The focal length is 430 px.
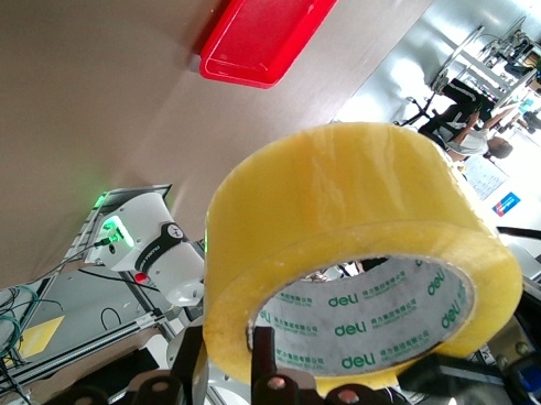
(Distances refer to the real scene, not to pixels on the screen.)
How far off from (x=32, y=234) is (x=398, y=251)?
0.83 m

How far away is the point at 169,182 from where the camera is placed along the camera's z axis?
1.00m

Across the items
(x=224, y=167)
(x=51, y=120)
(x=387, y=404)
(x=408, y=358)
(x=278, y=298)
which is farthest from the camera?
(x=224, y=167)

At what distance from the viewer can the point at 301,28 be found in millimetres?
877

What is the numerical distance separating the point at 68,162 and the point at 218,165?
0.46m

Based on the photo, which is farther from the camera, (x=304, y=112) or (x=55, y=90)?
(x=304, y=112)

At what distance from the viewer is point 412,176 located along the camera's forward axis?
0.12 meters

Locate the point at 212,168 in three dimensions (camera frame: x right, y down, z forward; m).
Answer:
(-0.153, -0.088, 1.108)

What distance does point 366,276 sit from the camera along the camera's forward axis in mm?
203

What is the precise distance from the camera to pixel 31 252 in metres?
0.83

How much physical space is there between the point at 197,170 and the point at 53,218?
364mm

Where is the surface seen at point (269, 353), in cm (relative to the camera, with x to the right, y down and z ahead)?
(0.0, 4.9, 14.0)

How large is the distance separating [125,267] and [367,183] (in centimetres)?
91.7

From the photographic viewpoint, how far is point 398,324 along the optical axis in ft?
0.60

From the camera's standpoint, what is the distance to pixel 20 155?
623 mm

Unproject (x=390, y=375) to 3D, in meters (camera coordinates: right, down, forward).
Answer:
(0.049, 0.071, 0.179)

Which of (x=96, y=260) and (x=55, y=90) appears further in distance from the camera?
(x=96, y=260)

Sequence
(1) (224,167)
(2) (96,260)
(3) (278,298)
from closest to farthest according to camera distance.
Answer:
(3) (278,298)
(2) (96,260)
(1) (224,167)

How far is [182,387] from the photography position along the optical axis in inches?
4.77

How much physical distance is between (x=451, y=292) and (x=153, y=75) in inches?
25.18

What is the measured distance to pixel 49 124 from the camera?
616 mm

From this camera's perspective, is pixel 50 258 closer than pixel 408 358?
No

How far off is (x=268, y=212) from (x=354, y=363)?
0.09m
